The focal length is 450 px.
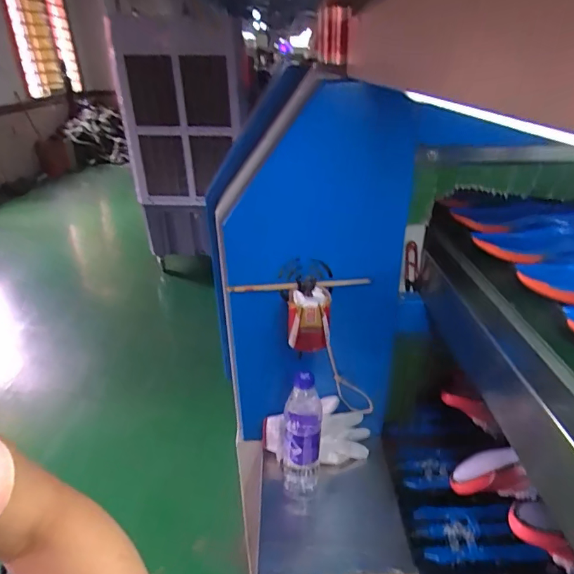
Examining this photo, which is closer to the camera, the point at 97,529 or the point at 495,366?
the point at 97,529

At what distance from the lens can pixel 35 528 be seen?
13.04 inches

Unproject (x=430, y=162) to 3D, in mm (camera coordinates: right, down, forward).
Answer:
(214, -183, 663)

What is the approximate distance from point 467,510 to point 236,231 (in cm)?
67.1

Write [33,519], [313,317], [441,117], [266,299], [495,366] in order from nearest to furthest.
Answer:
[33,519] < [441,117] < [313,317] < [266,299] < [495,366]

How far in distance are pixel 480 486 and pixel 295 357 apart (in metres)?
0.394

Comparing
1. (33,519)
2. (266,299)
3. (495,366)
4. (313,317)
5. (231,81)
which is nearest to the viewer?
(33,519)

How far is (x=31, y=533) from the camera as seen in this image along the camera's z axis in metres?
0.331

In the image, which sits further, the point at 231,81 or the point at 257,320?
the point at 231,81

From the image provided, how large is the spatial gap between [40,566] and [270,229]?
64.3 cm

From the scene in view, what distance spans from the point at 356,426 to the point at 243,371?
9.30 inches

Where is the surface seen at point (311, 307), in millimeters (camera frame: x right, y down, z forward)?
(37, 31, 653)

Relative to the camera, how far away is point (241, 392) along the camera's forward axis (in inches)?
32.91

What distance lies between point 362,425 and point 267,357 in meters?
0.228

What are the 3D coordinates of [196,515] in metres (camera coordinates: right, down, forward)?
(-0.396, 1.007, 1.917)

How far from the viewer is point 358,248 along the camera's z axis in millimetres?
808

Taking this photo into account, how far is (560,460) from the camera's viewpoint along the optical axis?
0.755 m

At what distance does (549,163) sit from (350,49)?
0.348 meters

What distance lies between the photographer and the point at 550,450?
77.3 cm

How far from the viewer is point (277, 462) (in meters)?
0.799

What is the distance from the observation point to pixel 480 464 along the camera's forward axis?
0.785m

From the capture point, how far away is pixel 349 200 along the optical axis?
2.404ft

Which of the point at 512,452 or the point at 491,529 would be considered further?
the point at 512,452
